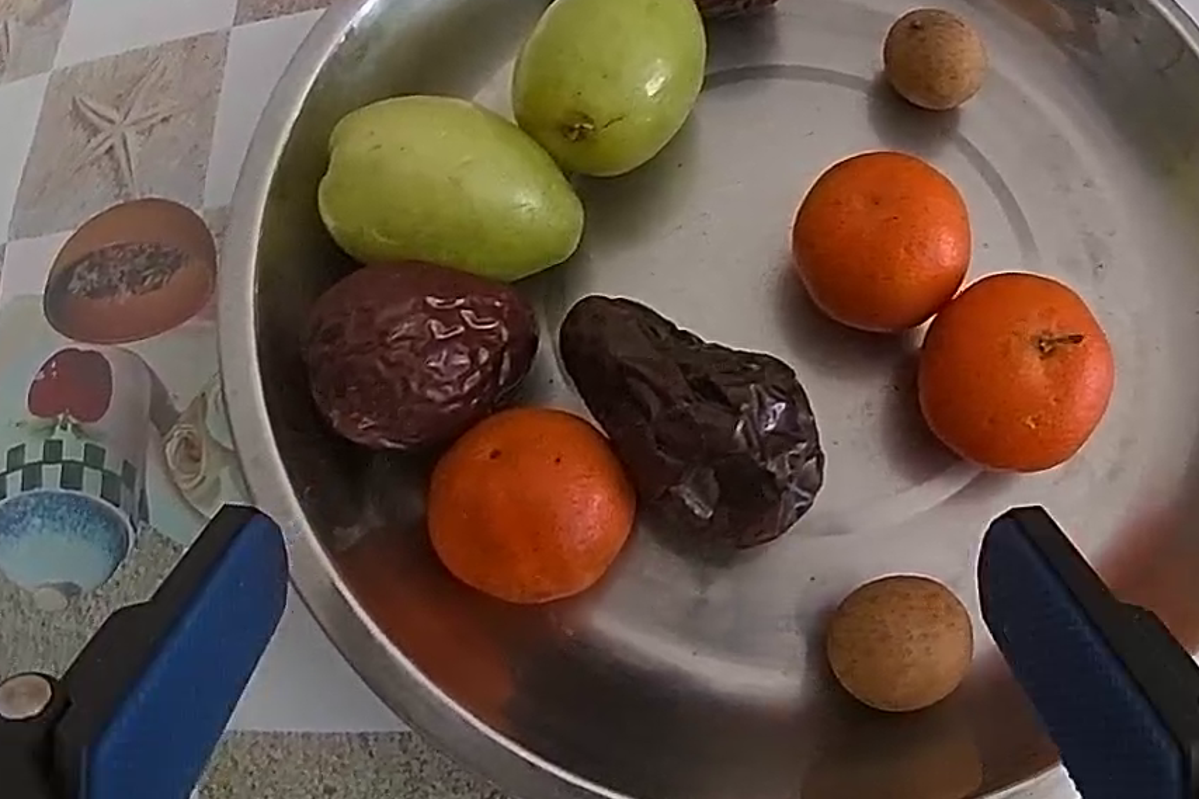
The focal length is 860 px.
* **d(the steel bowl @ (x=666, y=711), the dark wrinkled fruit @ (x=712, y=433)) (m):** 0.052
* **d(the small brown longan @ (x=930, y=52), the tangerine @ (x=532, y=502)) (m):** 0.131
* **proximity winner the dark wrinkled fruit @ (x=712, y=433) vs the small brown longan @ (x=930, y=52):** dark wrinkled fruit
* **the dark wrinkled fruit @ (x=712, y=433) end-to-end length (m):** 0.045
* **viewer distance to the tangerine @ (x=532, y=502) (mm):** 133
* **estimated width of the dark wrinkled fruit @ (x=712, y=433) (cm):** 2.9
